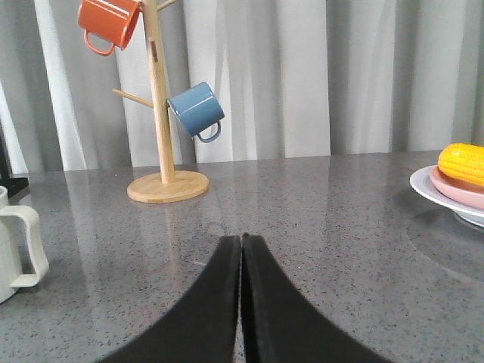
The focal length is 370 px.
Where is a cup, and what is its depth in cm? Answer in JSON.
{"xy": [111, 19], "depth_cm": 51.3}
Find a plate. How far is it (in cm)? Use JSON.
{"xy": [420, 181], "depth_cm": 49.9}
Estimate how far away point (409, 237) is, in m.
0.43
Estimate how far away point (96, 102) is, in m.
0.76
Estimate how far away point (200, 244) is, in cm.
43.2
